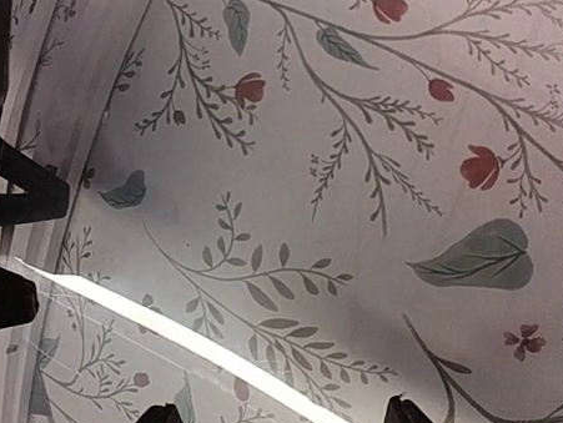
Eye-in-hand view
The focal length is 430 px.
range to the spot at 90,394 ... 17.5 cm
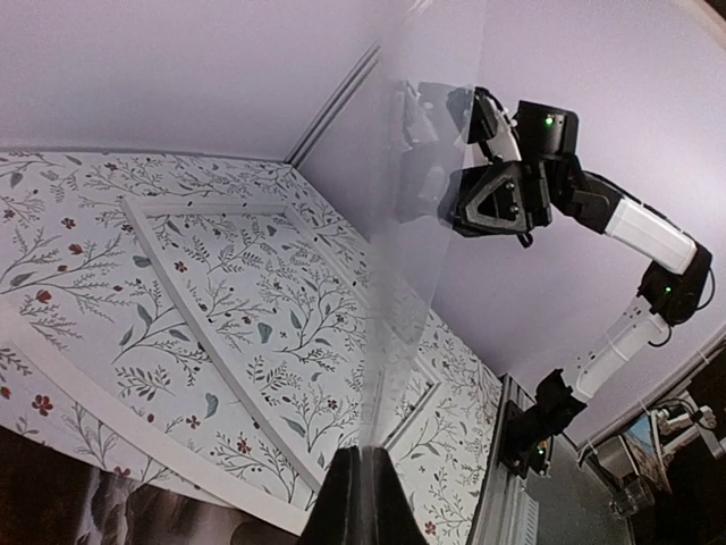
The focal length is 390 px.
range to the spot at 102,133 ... 45.5 cm
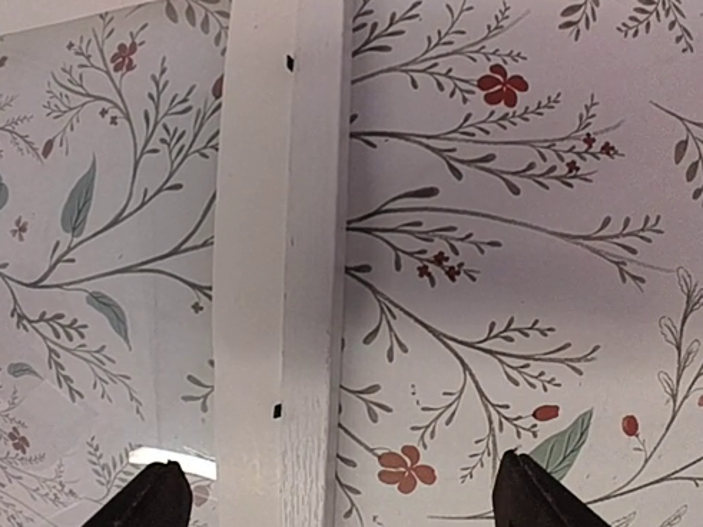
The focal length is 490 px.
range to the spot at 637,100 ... 13.1 cm
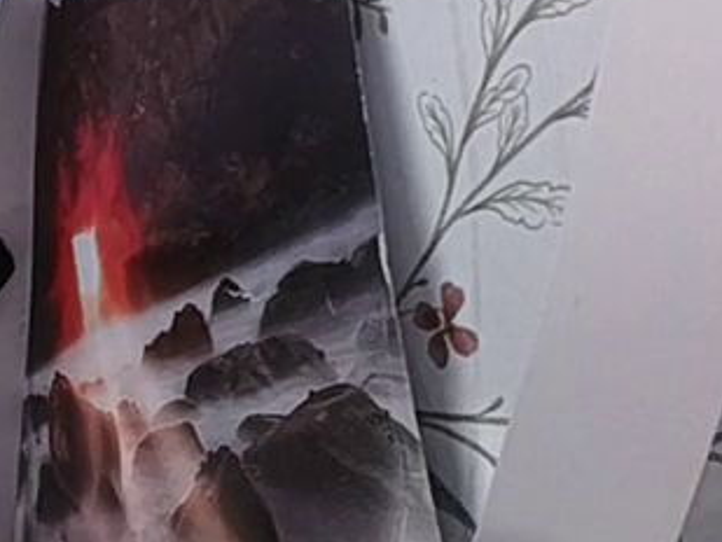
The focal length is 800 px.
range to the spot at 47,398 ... 29.2 cm
